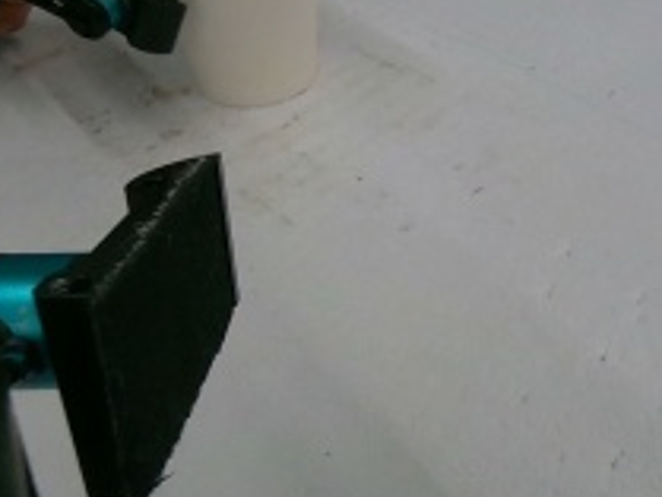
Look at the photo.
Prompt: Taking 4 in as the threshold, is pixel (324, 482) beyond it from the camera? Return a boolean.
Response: True

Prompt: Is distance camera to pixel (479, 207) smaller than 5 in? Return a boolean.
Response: False

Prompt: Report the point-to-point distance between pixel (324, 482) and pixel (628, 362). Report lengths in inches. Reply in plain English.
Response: I get 3.6 in.

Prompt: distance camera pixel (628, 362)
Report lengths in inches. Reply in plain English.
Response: 7.5 in, roughly.

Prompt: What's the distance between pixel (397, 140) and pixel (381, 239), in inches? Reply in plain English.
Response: It comes to 2.2 in.

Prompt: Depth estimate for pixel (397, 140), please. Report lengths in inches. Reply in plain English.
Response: I'd estimate 10.7 in.

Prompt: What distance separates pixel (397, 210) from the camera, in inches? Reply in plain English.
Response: I'd say 9.6 in.

